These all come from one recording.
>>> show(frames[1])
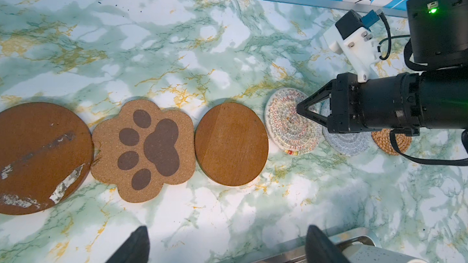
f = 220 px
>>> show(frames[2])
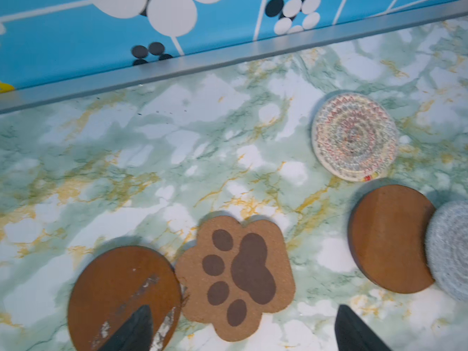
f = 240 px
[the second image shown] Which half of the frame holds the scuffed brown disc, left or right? right
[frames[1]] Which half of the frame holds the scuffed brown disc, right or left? left
